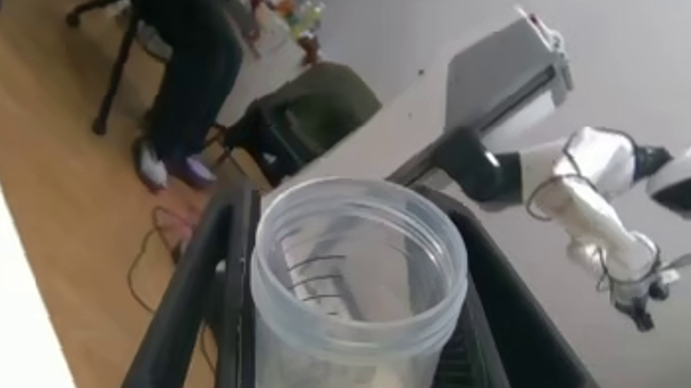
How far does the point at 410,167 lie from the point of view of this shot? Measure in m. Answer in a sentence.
The estimated depth of the point at 410,167 from the camera is 1.914 meters.

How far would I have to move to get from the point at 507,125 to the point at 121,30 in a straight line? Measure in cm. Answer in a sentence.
The vector from the point at 507,125 to the point at 121,30 has a length of 212.6 centimeters.

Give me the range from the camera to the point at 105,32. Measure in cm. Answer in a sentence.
Looking through the camera, the point at 105,32 is about 297.1 centimeters away.

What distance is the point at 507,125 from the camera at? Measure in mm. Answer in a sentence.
Relative to the camera, the point at 507,125 sits at a depth of 1917 millimeters.

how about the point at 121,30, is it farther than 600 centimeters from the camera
No

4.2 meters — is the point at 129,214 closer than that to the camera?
Yes

